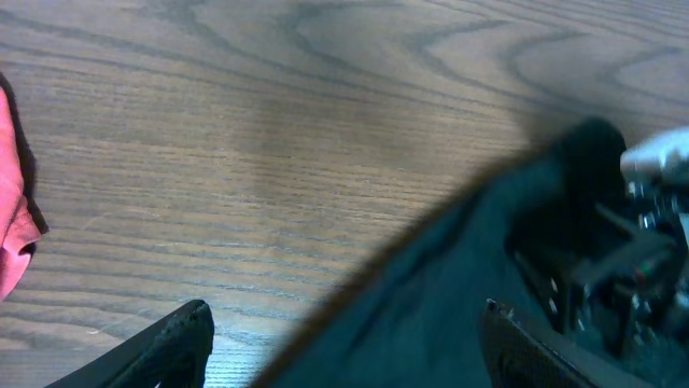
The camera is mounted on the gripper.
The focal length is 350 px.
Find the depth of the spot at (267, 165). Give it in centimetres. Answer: That's 27 cm.
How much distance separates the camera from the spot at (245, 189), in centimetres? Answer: Somewhere near 26 cm.
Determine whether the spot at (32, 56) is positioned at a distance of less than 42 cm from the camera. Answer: Yep
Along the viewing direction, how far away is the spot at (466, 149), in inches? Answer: It's roughly 12 in from the lens.
